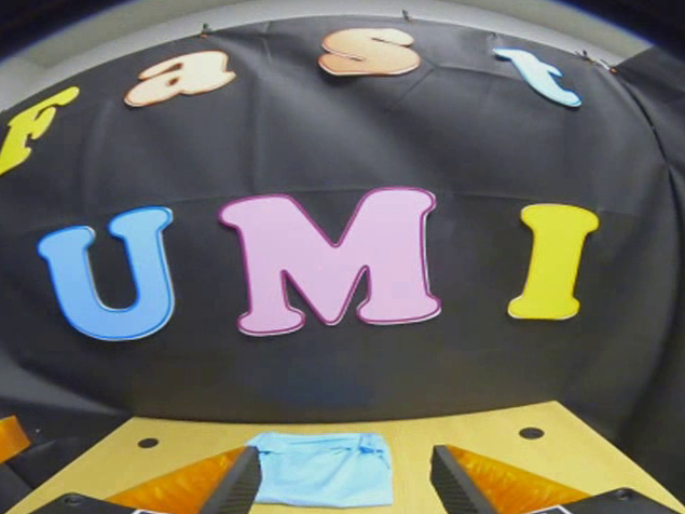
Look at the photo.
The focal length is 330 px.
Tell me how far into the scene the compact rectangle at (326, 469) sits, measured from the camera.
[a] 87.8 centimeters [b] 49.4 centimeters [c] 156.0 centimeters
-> b
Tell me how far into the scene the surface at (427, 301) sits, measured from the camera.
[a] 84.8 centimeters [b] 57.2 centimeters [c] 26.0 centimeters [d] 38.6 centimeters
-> b
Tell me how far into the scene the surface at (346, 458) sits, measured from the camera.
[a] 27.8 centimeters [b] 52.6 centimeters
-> b
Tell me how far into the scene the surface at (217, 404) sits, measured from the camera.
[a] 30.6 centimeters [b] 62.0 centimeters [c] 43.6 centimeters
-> b
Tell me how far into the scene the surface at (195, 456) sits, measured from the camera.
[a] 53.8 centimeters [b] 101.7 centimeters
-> a
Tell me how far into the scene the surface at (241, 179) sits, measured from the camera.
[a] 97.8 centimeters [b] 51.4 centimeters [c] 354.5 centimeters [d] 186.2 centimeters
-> b
